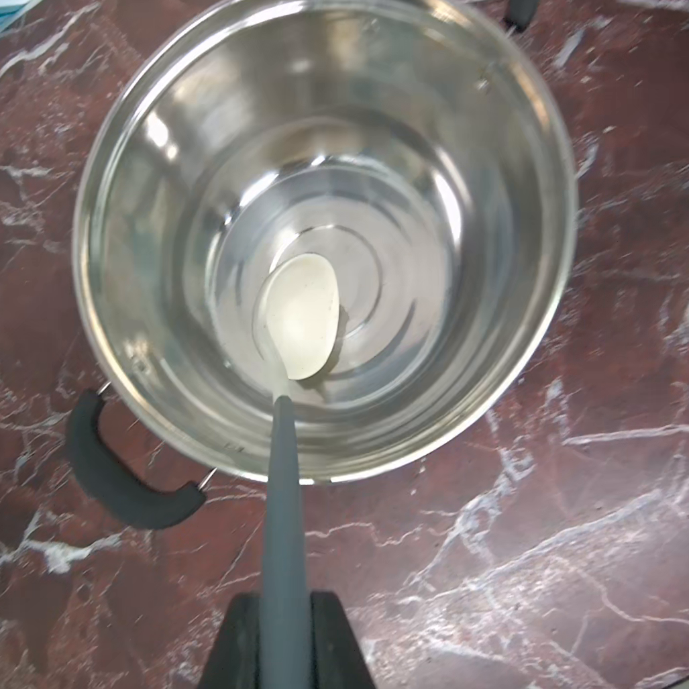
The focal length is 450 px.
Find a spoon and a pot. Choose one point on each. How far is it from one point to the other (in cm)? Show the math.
Spoon: pixel (298, 312), depth ~ 29.5 cm
Pot: pixel (343, 123), depth ~ 31.6 cm
Difference in the image plane ~ 13.0 cm
Depth difference = 31.6 - 29.5 = 2.1 cm
Straight-line distance = sqrt(difference in the image plane**2 + depth difference**2) = sqrt(13.0**2 + 2.1**2) = 13.2 cm
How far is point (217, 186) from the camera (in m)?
0.33
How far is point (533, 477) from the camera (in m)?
0.30
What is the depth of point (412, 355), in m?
0.33
